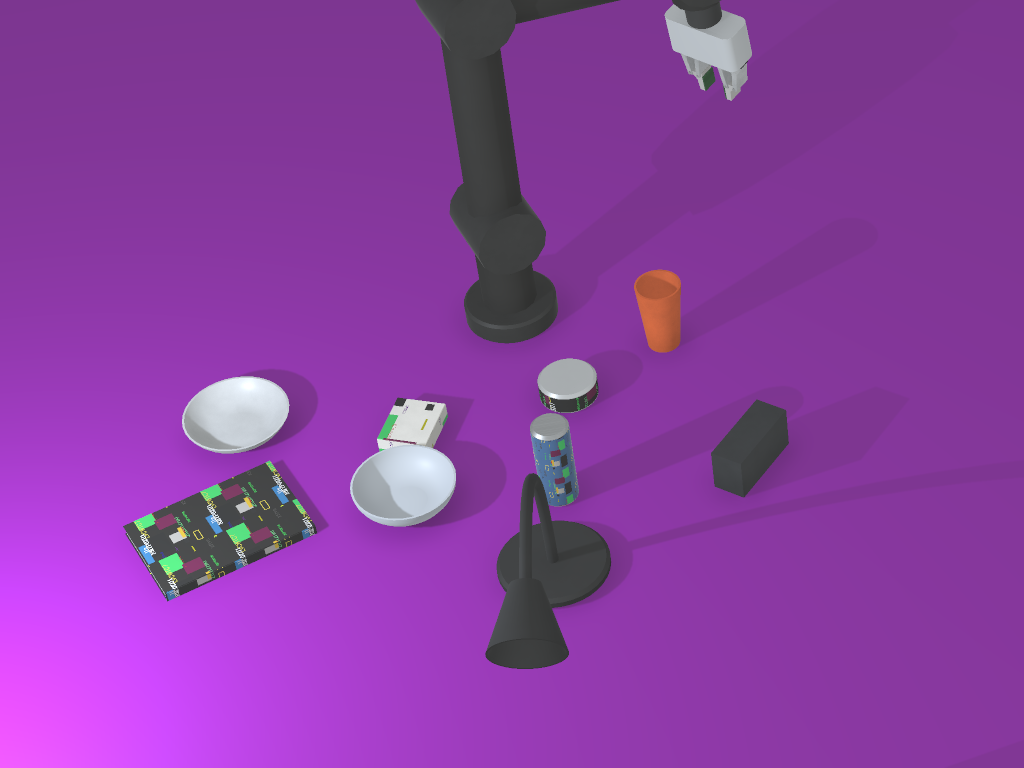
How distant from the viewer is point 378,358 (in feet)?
13.753

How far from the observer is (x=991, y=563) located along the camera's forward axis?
3739mm

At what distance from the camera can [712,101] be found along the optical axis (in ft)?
14.927

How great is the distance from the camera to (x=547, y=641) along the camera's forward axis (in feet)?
11.311

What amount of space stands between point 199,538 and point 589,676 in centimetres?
61.2

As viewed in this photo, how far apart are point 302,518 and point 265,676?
27.6 cm

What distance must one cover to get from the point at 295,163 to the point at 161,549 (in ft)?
2.864

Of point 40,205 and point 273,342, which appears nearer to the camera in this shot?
point 273,342

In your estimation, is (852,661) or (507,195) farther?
(507,195)

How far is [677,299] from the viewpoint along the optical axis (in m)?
4.062

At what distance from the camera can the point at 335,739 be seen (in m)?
3.656

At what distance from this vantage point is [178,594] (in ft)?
12.726

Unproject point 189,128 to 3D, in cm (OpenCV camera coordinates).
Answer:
(-52.9, -41.9, 467.2)

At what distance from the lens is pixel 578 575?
12.439 ft

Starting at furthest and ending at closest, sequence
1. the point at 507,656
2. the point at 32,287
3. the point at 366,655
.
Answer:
the point at 32,287
the point at 366,655
the point at 507,656

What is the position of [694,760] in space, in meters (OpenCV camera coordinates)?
(0.228, 0.470, 3.557)

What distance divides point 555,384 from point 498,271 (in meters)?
0.186
